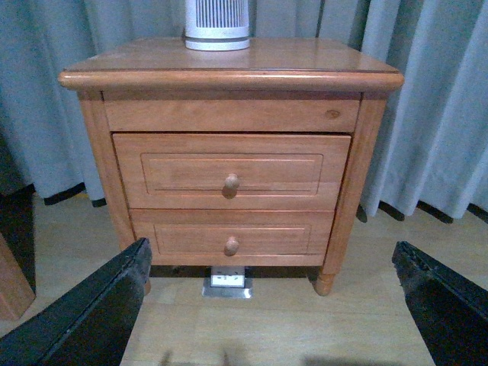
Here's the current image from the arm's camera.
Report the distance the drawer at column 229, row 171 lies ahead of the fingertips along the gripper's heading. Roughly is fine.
36 cm
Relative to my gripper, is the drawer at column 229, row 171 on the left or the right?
left
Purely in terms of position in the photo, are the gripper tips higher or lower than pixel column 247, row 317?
higher
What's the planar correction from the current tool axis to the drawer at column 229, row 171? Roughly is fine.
3 cm left and 15 cm down
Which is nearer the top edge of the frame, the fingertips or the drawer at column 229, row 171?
the drawer at column 229, row 171
